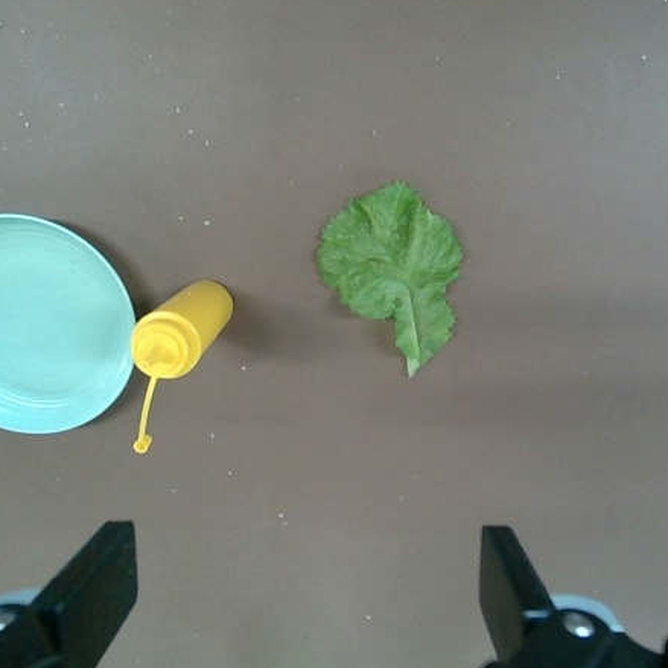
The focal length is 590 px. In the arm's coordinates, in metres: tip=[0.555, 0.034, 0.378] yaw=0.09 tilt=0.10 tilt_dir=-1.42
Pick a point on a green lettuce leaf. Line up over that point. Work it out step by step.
Green lettuce leaf: at (394, 267)
Spot straight below the gripper: (333, 299)
Offset right in the image ≈ 0.055 m
Offset up in the image ≈ 0.030 m
Image right, in the arm's axes = (cos(yaw), sin(yaw)) = (cos(0.09), sin(0.09)) = (0.996, 0.090)
Image up, in the arm's axes = (-sin(yaw), cos(yaw)) = (-0.090, 0.996)
Move = offset right · image right + offset up · image up = 0.055 · (0.996, 0.090) + 0.030 · (-0.090, 0.996) = (0.052, 0.035) m
Goal = tip + move = (0.555, 0.034) + (0.052, 0.035) = (0.607, 0.069) m
Distance to move = √(0.052² + 0.035²) = 0.063 m
Lined up before the move (within 0.02 m)? 0.063 ≥ 0.02, so no
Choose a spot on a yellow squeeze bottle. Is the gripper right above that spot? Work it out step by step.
Yellow squeeze bottle: at (178, 334)
Spot straight below the gripper: (333, 299)
Offset right in the image ≈ -0.099 m
Offset up in the image ≈ 0.006 m, after correcting for the viewing angle (in raw pixels, the point is below the landing spot)
Image right, in the arm's axes = (cos(yaw), sin(yaw)) = (cos(0.09), sin(0.09)) = (0.996, 0.090)
Image up, in the arm's axes = (-sin(yaw), cos(yaw)) = (-0.090, 0.996)
Move = offset right · image right + offset up · image up = -0.099 · (0.996, 0.090) + 0.006 · (-0.090, 0.996) = (-0.099, -0.003) m
Goal = tip + move = (0.555, 0.034) + (-0.099, -0.003) = (0.456, 0.031) m
Distance to move = √((-0.099)² + (-0.003)²) = 0.099 m
Lined up (within 0.02 m)? 0.099 ≥ 0.02, so no
